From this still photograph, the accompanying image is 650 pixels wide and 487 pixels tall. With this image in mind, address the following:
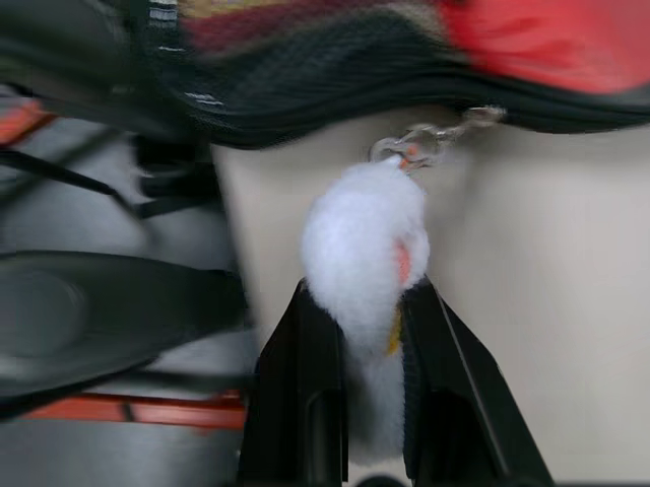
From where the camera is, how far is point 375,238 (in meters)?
0.070

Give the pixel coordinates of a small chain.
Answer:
(433, 141)

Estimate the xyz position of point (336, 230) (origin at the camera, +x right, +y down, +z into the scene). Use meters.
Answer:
(0.003, -0.002, 0.070)

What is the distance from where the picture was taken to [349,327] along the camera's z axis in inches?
2.67

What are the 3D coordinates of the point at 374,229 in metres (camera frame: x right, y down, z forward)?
(0.009, -0.002, 0.071)

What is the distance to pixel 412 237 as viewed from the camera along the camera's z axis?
0.250 feet

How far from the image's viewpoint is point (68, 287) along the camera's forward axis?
0.803 feet

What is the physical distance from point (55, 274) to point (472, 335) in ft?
0.838

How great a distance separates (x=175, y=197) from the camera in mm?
885

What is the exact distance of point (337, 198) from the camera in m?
0.074

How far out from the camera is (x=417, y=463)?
6.5cm

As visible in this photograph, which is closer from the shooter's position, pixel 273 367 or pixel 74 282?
pixel 273 367

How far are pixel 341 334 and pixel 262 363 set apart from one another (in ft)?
0.046

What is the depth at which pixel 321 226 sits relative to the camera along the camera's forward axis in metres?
0.071

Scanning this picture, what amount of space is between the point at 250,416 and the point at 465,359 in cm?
3.5

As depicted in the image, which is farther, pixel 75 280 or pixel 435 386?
pixel 75 280

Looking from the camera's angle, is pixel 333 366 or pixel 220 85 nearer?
pixel 333 366
